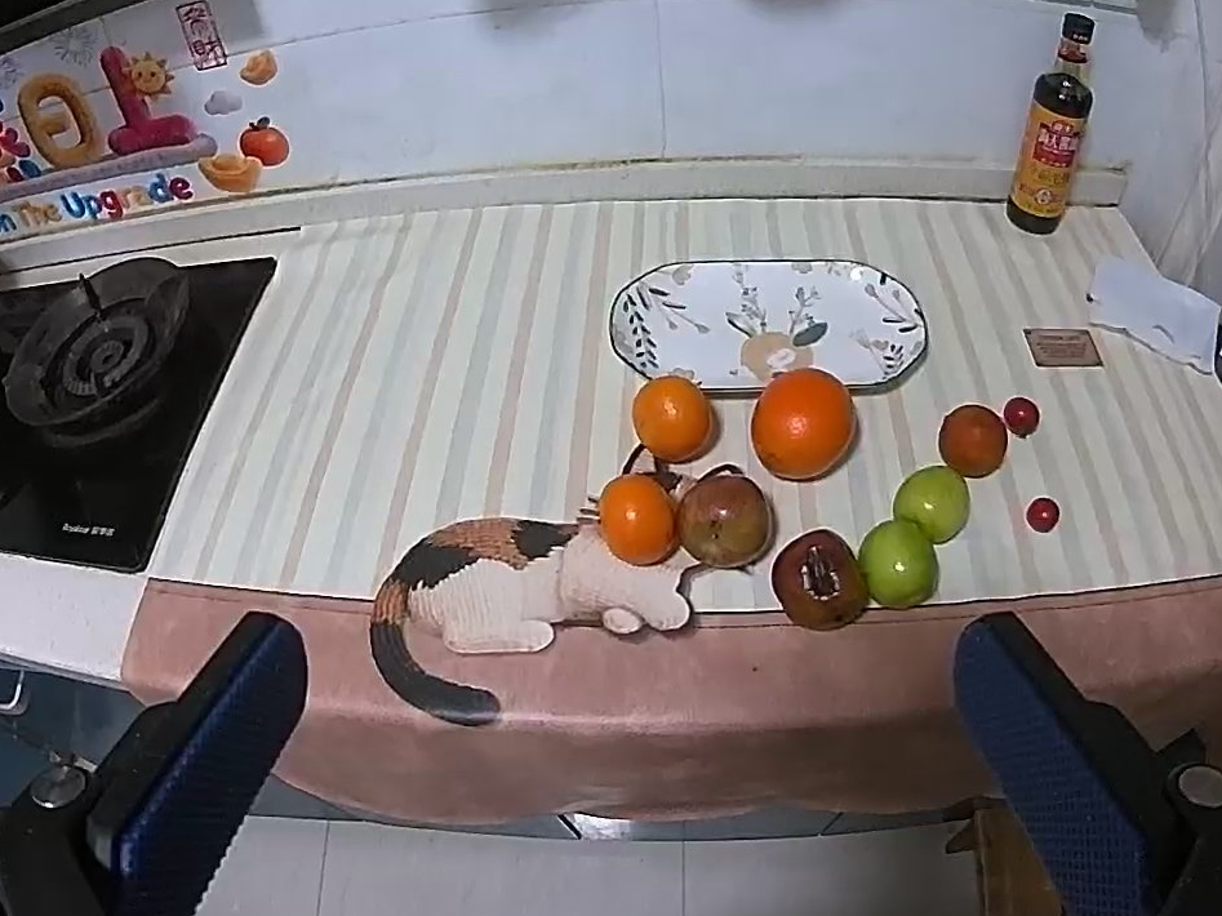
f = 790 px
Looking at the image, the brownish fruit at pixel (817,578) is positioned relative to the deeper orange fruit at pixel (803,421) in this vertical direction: down.
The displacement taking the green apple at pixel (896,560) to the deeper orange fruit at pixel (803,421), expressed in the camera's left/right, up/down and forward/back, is 5.1 cm left, 9.0 cm up and 6.9 cm forward.
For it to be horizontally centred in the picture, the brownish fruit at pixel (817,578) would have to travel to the left.
